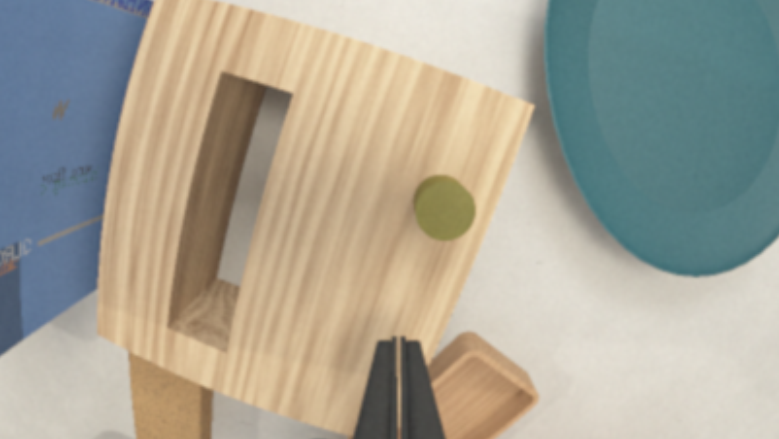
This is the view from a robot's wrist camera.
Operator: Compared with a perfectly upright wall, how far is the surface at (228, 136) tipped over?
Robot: 0 deg
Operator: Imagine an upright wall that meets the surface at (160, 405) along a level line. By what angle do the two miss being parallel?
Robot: 90 deg
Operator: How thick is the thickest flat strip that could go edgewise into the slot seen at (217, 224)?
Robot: 26 millimeters
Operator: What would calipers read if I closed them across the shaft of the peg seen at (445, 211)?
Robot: 17 millimeters
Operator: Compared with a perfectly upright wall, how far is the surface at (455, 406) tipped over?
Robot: 90 deg
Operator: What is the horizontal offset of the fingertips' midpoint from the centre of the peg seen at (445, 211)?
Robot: 39 millimeters
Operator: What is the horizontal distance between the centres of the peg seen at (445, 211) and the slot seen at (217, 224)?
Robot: 75 millimeters
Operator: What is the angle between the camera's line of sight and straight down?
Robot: 14 deg
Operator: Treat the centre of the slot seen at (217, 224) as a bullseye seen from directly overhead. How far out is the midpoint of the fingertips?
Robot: 67 millimeters
